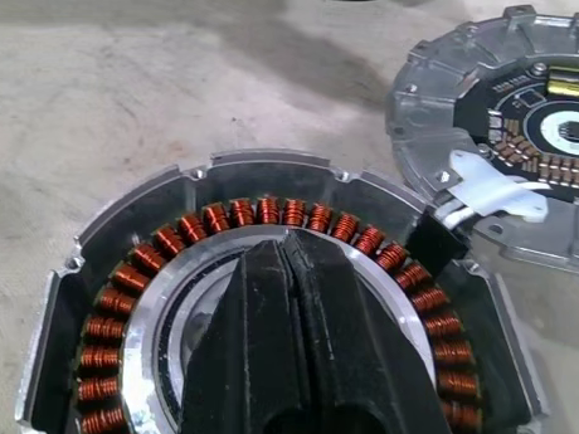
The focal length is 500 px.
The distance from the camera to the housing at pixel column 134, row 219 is 112 millimetres.
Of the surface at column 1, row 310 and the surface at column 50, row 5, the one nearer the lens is the surface at column 1, row 310.
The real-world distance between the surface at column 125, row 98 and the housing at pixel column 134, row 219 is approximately 71 millimetres.
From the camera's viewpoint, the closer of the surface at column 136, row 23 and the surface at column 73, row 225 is the surface at column 73, row 225.
